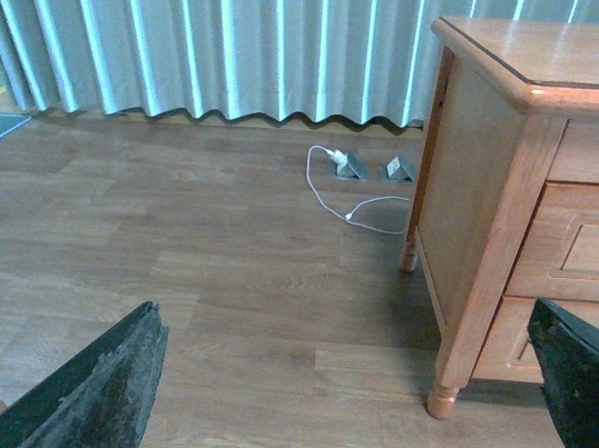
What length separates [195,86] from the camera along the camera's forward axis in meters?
1.60

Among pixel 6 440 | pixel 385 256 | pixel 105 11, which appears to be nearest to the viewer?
pixel 6 440

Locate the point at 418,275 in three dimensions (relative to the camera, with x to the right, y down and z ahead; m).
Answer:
(0.264, 0.114, 0.987)

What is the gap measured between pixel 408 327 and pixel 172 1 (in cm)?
128.4

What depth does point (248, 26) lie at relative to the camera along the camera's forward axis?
1513 mm

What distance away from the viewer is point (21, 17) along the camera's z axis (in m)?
1.50

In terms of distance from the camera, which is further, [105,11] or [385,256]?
[105,11]

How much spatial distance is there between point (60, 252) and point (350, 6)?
1163 mm

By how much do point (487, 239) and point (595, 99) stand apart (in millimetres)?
167

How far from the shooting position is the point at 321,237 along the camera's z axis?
109.2 centimetres

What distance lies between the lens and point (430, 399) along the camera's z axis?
674 millimetres

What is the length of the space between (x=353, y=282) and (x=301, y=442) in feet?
1.27

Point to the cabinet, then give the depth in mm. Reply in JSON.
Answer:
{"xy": [499, 180], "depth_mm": 452}

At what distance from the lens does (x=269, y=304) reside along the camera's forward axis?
0.90 m

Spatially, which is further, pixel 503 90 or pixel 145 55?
pixel 145 55

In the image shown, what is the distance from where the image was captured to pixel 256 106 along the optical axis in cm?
168.5

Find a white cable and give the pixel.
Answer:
(347, 216)

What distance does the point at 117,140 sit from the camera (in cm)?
152.6

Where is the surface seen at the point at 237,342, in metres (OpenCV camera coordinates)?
(-0.113, 0.217, 0.807)
